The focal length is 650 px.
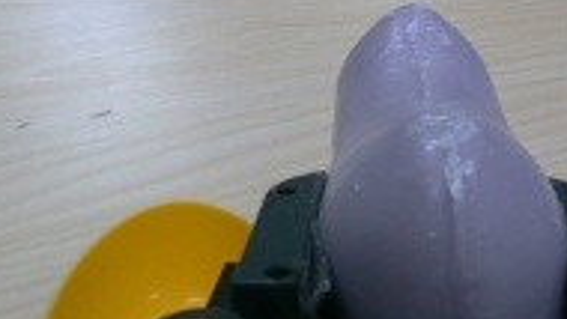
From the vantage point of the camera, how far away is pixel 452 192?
0.071 meters

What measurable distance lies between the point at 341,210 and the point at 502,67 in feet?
1.019

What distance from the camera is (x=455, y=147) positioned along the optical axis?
75 millimetres

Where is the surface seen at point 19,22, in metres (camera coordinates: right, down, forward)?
(-0.135, -0.071, 0.362)

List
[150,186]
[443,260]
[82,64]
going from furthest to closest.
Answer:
[82,64]
[150,186]
[443,260]

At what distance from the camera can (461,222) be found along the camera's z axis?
0.070 metres

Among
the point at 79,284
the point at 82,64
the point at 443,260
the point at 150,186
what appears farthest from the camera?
the point at 82,64

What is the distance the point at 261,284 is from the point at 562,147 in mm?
284

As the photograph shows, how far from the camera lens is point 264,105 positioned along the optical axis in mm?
326

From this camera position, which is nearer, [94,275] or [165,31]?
[94,275]

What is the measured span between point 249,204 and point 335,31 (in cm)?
14.1

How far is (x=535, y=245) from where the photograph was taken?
2.86 inches

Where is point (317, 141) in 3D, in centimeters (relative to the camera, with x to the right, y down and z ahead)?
(1.7, -0.8, 30.9)

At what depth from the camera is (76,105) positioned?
0.318 metres

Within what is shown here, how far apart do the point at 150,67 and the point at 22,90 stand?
0.195 feet

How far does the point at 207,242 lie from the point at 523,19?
28.9 centimetres

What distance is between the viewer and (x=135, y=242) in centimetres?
20.0

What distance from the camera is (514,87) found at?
35.0cm

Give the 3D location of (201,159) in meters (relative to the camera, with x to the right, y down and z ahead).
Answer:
(-0.035, 0.000, 0.298)

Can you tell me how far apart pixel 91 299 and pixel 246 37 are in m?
0.207

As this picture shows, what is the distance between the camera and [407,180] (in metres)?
0.075
